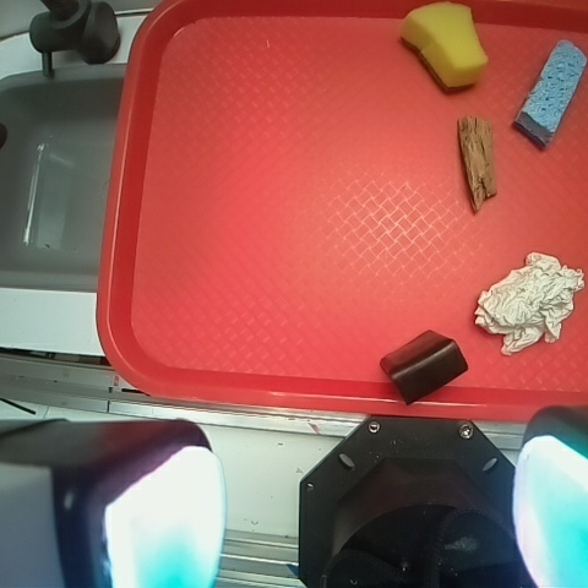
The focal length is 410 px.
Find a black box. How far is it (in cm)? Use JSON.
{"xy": [423, 366], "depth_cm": 22.9}
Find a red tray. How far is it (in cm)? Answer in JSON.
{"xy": [229, 245], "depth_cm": 28.6}
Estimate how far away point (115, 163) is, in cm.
28.0
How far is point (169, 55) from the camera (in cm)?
29.8
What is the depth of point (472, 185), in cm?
26.9
